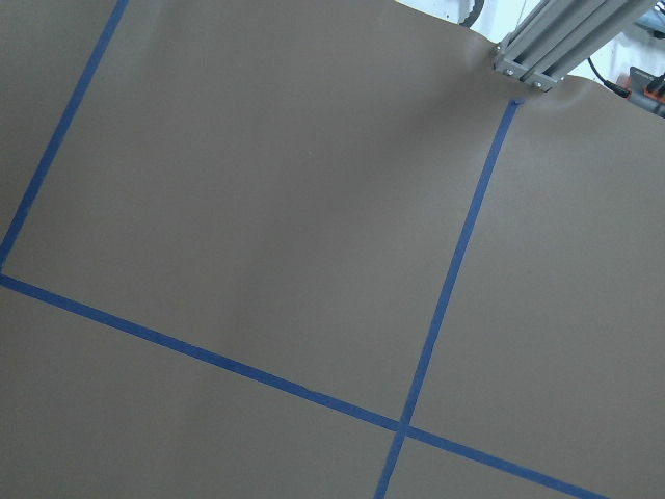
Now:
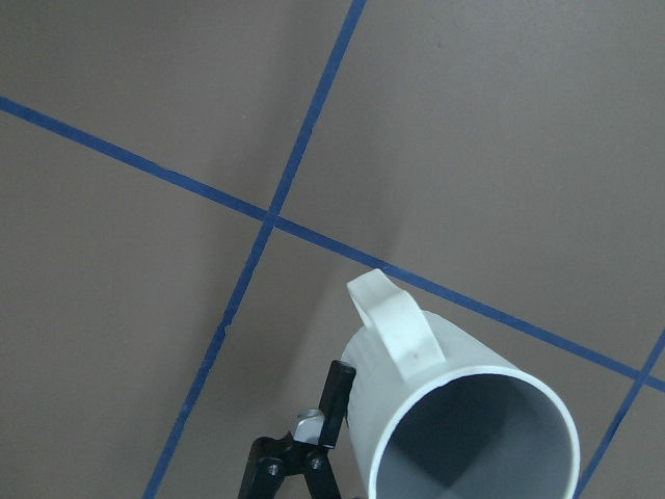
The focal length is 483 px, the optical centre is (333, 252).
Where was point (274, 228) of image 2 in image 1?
[406, 437]
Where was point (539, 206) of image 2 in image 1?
[631, 398]
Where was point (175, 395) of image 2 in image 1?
out of view
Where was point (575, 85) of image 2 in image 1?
[642, 293]
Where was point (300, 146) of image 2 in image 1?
[424, 362]
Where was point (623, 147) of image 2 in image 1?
out of view
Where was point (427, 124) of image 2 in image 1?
[527, 335]
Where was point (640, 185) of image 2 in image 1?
out of view
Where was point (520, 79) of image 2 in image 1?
[596, 292]
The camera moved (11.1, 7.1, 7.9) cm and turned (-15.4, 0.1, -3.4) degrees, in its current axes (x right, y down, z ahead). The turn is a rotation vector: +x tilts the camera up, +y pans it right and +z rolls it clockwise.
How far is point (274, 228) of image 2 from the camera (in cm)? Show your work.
Same point in image 1: (406, 437)
Lens distortion: small
With the camera's turn undone = (406, 437) rotated by (15.4, -0.1, 3.4) degrees = (394, 303)
Disparity in x = 394 - 274 = 120 px
Pixels from centre = 394 - 333 = 61 px
Depth = (focal length × move right - pixels from centre × move ahead) / disparity = (483 × 11.1 - 61 × 7.9) / 120 = (5361.3 - 481.9) / 120 = 4879.4 / 120 = 40.7 cm
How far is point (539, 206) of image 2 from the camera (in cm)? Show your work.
Same point in image 1: (631, 398)
Lens distortion: small
With the camera's turn undone = (631, 398) rotated by (15.4, -0.1, 3.4) degrees = (611, 280)
Disparity in y = 280 - 206 = 74 px
Pixels from centre = 280 - 252 = 28 px
Depth = (focal length × move down - pixels from centre × move ahead) / disparity = (483 × 7.1 - 28 × 7.9) / 74 = (3429.3 - 221.2) / 74 = 3208.1 / 74 = 43.4 cm
